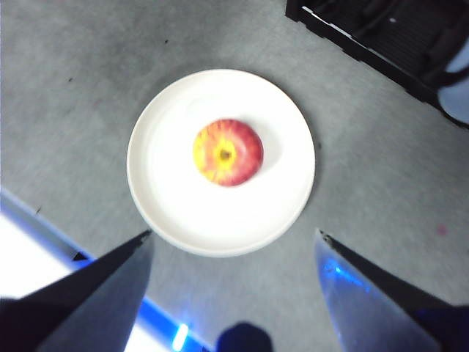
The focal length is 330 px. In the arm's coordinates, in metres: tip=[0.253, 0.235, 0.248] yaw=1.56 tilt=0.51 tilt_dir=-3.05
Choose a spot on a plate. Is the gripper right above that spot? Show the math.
Plate: at (209, 219)
Spot straight below the gripper: (249, 226)
Gap right in the image ≈ -0.045 m
Gap up in the image ≈ 0.008 m
Image right, in the arm's axes = (cos(yaw), sin(yaw)) = (cos(1.56), sin(1.56)) = (0.011, 1.000)
Image up, in the arm's axes = (-sin(yaw), cos(yaw)) = (-1.000, 0.011)
Move = gap right * image right + gap up * image up = -0.045 * (0.011, 1.000) + 0.008 * (-1.000, 0.011) = (-0.008, -0.045) m
New position = tip + move = (0.253, 0.235) + (-0.008, -0.045) = (0.245, 0.190) m
Distance to move = sqrt((-0.008)^2 + (-0.045)^2) = 0.046 m
Lined up (within 0.02 m)? 0.046 >= 0.02, so no
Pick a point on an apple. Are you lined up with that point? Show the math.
Apple: at (229, 150)
Spot straight below the gripper: (249, 226)
Gap right in the image ≈ -0.020 m
Gap up in the image ≈ 0.073 m
Image right, in the arm's axes = (cos(yaw), sin(yaw)) = (cos(1.56), sin(1.56)) = (0.011, 1.000)
Image up, in the arm's axes = (-sin(yaw), cos(yaw)) = (-1.000, 0.011)
Move = gap right * image right + gap up * image up = -0.020 * (0.011, 1.000) + 0.073 * (-1.000, 0.011) = (-0.073, -0.019) m
New position = tip + move = (0.253, 0.235) + (-0.073, -0.019) = (0.180, 0.216) m
Distance to move = sqrt((-0.073)^2 + (-0.019)^2) = 0.075 m
Lined up (within 0.02 m)? 0.075 >= 0.02, so no
